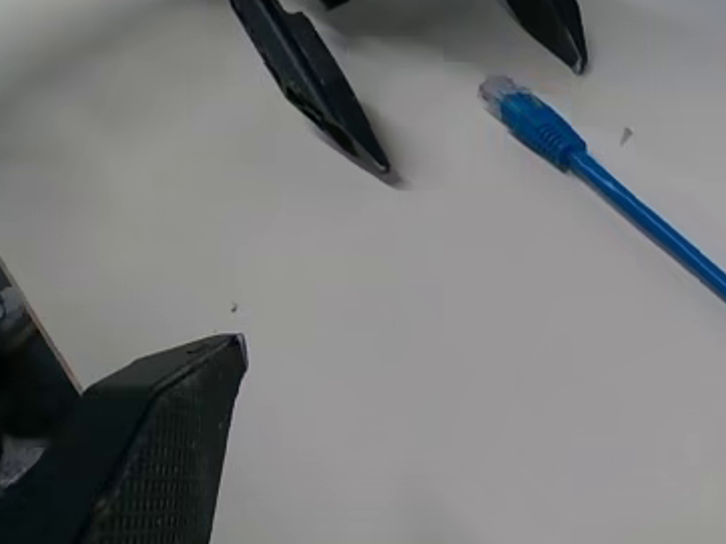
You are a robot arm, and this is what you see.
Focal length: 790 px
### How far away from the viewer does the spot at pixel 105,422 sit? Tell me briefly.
Depth: 75 millimeters.

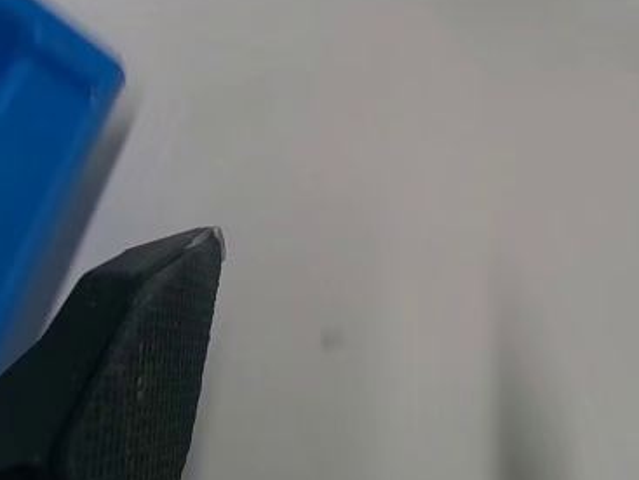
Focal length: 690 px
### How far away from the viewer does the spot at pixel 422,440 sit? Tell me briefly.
Depth: 174 millimeters.

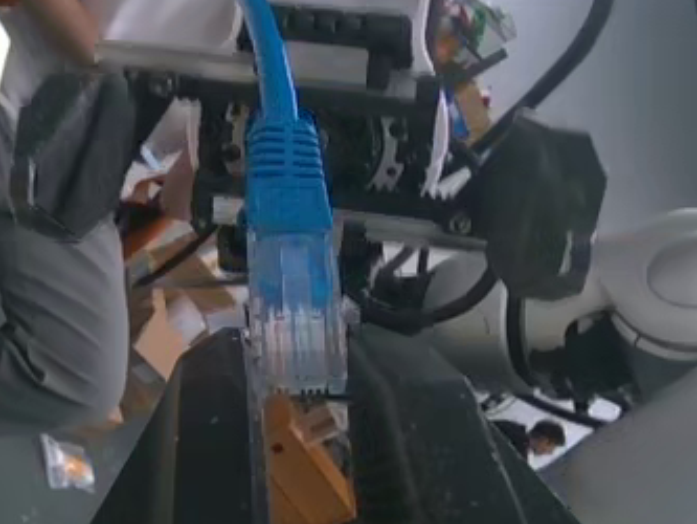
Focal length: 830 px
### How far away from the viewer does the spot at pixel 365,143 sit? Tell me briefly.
Depth: 188 millimeters.

